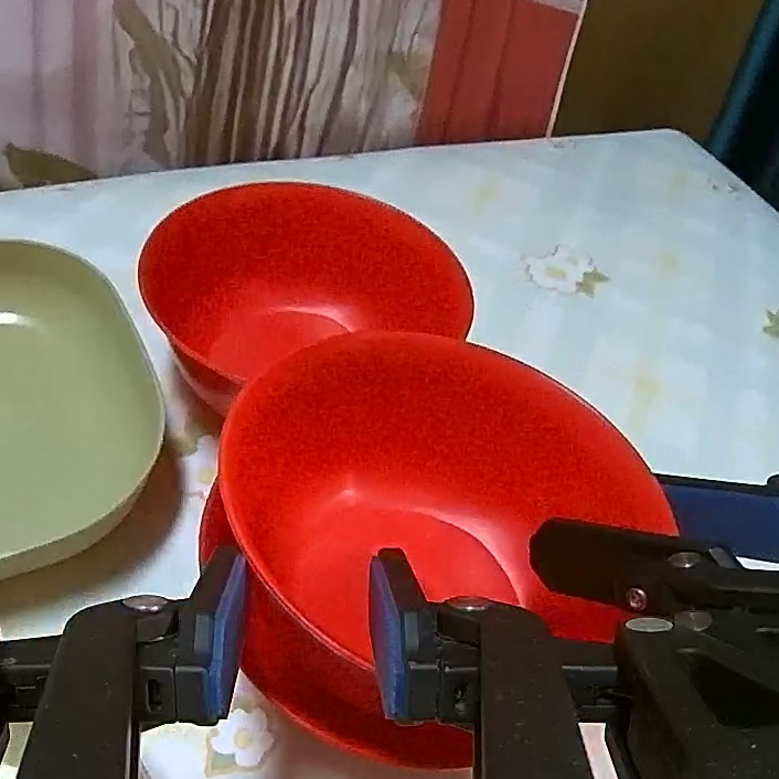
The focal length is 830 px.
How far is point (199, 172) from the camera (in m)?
0.43
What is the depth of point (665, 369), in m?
0.35
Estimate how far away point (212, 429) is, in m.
0.30
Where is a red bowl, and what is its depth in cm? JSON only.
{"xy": [248, 275], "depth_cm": 32.9}
